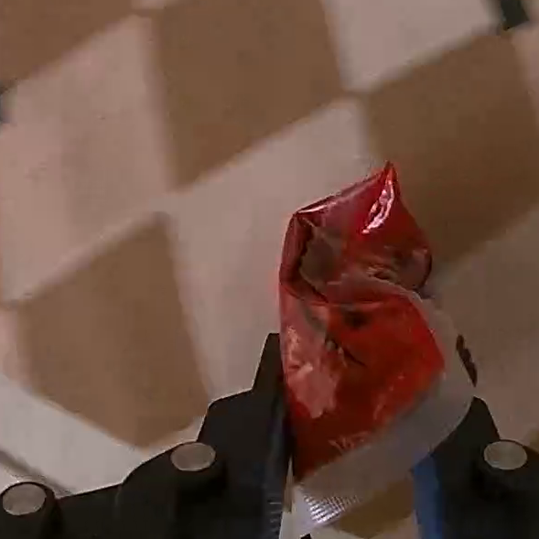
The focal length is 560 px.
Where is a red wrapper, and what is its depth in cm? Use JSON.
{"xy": [372, 368], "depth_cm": 8.7}
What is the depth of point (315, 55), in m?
0.15
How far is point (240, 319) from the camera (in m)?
0.14
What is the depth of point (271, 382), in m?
0.10
